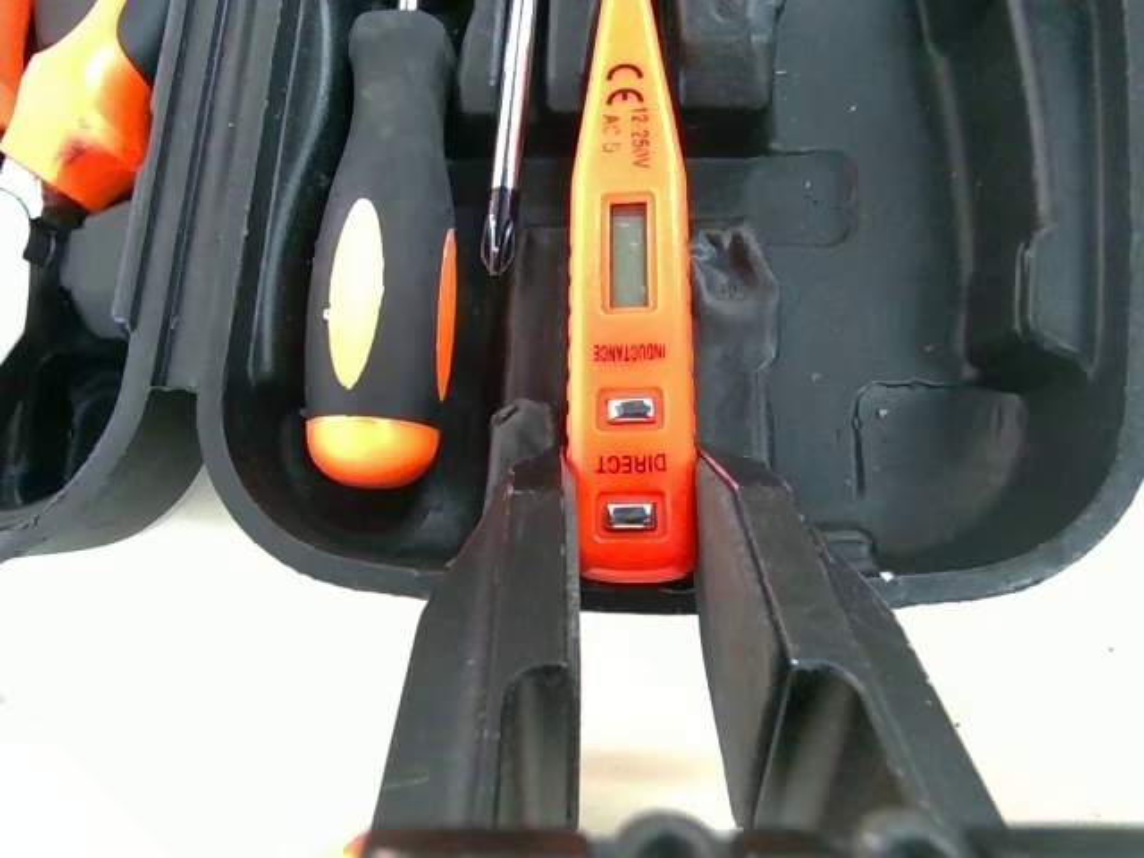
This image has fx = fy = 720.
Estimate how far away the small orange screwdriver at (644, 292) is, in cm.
9.5
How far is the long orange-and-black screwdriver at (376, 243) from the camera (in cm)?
11.8
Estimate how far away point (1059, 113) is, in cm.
11.4
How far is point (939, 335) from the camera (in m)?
0.123
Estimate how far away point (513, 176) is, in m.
0.123
